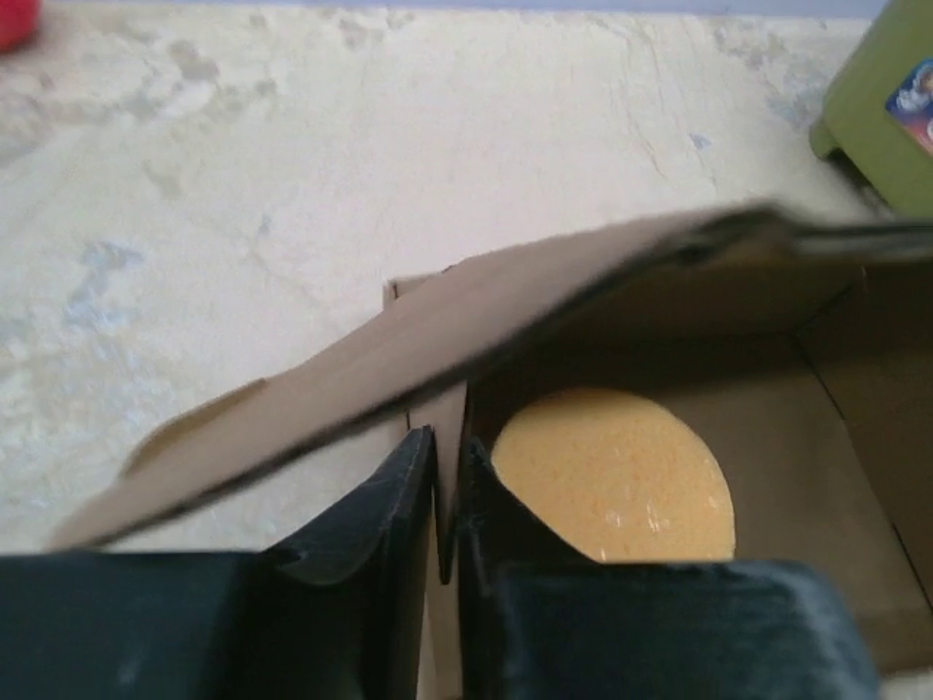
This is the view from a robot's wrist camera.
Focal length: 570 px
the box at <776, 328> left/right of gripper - Right
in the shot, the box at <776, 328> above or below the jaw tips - Above
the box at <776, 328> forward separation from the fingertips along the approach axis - 6.0 inches
